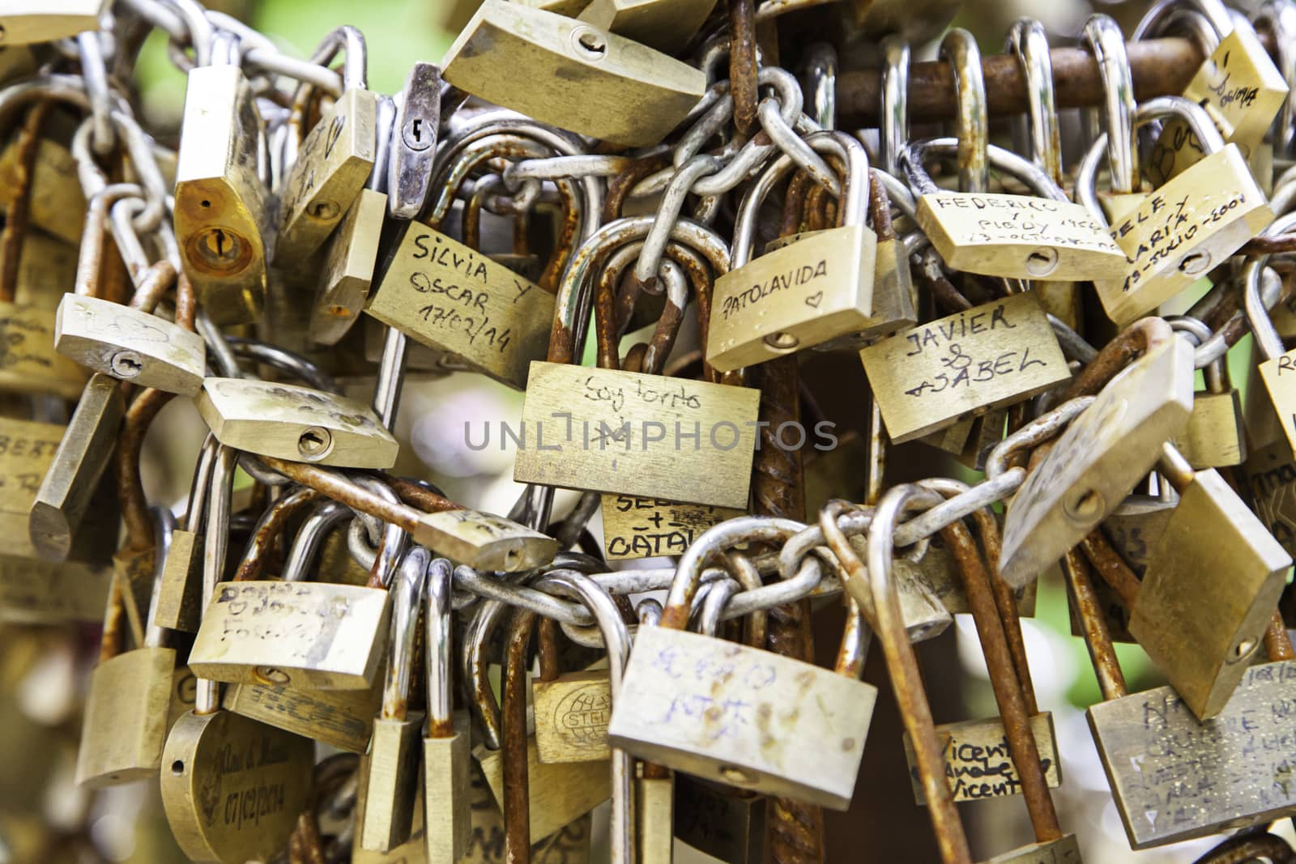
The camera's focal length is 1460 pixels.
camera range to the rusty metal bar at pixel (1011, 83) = 268 millimetres
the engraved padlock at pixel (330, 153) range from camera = 252 millimetres
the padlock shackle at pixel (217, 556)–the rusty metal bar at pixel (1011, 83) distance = 166 millimetres
